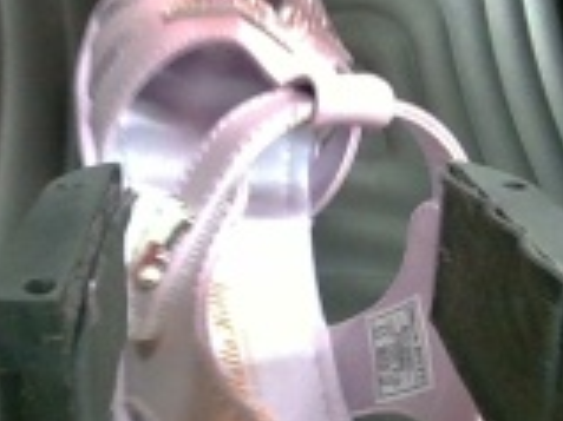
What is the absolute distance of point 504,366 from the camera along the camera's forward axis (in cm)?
9.2

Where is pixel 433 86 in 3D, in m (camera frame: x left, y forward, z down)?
(-0.052, 0.274, -0.044)

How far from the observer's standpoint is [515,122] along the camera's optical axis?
28.0 centimetres

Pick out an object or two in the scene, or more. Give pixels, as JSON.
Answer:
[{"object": "sandal", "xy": [231, 5]}]

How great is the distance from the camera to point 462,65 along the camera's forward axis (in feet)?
0.93

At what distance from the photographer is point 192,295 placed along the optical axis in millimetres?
120

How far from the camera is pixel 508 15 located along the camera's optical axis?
0.975 ft

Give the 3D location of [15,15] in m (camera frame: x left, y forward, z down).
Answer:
(0.080, 0.222, -0.058)

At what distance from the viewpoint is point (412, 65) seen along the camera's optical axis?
0.895ft

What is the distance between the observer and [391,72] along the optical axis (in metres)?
0.28

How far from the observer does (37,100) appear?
210 millimetres
